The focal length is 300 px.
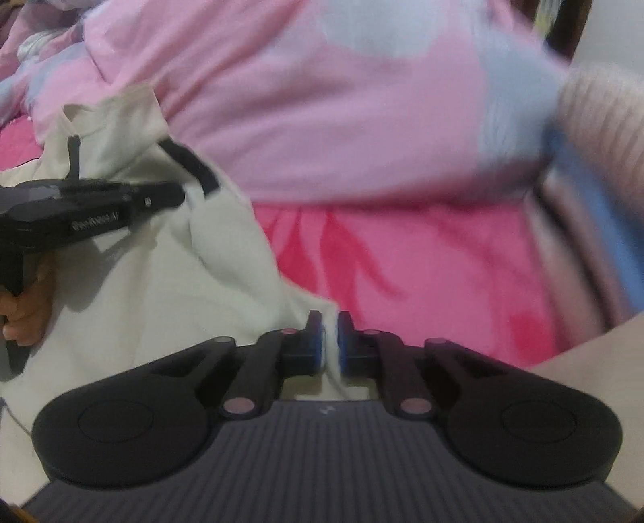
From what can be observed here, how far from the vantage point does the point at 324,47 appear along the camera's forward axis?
17.0 centimetres

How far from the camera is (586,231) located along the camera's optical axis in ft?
0.497

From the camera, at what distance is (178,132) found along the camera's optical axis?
192mm

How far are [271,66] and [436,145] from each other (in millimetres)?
123

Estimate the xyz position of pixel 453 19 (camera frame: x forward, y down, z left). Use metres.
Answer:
(0.178, -0.194, -0.105)

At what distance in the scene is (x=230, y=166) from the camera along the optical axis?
19.7cm

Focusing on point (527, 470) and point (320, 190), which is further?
point (320, 190)

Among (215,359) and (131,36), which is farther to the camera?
(131,36)

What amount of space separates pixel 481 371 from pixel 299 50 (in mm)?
207

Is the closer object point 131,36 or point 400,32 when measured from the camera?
point 400,32

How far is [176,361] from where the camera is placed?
7.5cm

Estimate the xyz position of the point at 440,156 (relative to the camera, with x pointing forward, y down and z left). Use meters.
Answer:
(0.178, -0.062, -0.073)

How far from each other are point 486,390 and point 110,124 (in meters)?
0.266

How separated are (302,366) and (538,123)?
0.235 m

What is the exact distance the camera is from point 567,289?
0.557 feet

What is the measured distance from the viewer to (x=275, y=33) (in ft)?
0.558

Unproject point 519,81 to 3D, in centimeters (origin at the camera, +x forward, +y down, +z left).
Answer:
(17.7, -13.8, -15.5)

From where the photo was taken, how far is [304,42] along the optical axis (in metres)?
0.169

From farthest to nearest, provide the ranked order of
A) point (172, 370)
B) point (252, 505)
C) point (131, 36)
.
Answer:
point (131, 36)
point (172, 370)
point (252, 505)

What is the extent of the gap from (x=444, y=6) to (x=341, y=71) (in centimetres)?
13.3

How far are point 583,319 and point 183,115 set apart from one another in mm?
324

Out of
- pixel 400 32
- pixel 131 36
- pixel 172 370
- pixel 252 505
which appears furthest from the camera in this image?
pixel 131 36

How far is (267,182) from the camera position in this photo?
0.636ft
